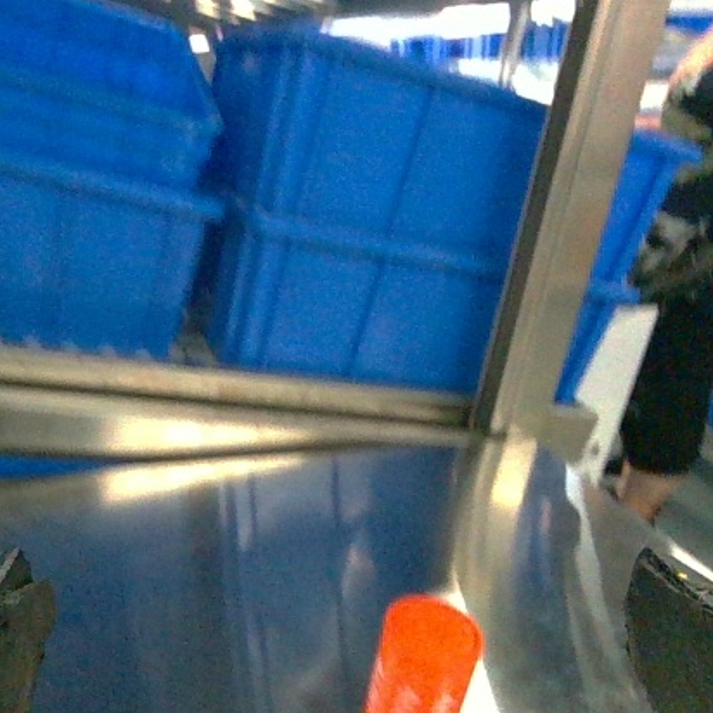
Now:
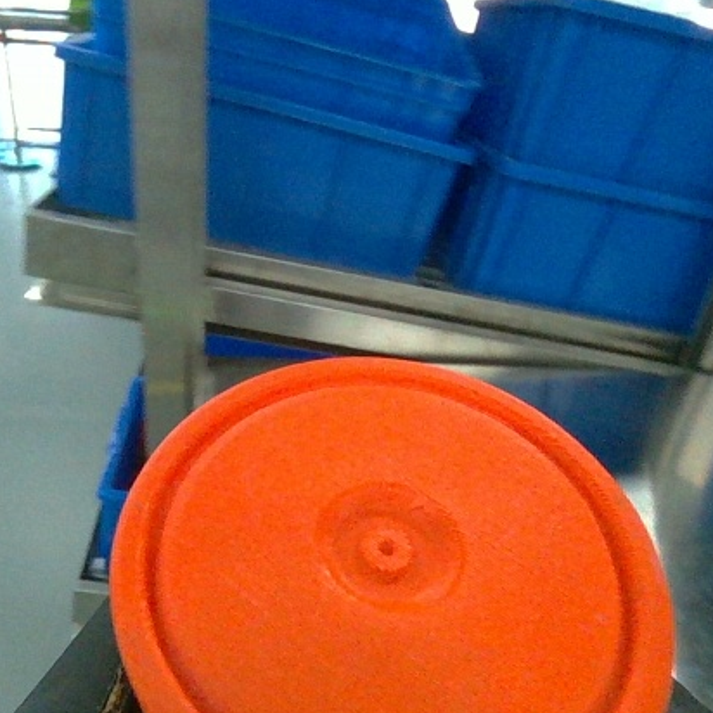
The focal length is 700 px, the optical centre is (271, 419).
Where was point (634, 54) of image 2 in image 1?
[382, 98]
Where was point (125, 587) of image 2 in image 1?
moved
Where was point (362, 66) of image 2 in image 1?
[74, 105]
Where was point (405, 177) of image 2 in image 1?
[146, 237]
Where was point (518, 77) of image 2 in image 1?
[261, 120]
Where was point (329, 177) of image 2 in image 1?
[50, 239]
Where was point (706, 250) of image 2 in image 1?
[479, 305]
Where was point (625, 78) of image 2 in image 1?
[376, 124]
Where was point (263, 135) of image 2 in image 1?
out of view
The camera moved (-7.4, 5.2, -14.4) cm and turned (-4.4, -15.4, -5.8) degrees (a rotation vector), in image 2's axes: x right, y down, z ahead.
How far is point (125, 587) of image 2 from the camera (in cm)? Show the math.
Match in image 1: it moved, so can't triangulate
Estimated depth ≈ 6.6 cm
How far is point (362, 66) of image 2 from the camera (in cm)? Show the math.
Match in image 1: (74, 105)
Lens distortion: small
With the camera's turn undone = (74, 105) rotated by (4.4, 15.4, 5.8) degrees = (298, 40)
Parallax in x = 298 − 362 = -64 px
Pixels from centre = 298 − 271 = 27 px
Depth = (focal length × move right − pixels from centre × move ahead) ÷ parallax = (700 × (-7.4) − 27 × (-14.4)) ÷ (-64) = (-5180 − (-388.8)) ÷ (-64) = -4791.2 ÷ (-64) = 74.9 cm
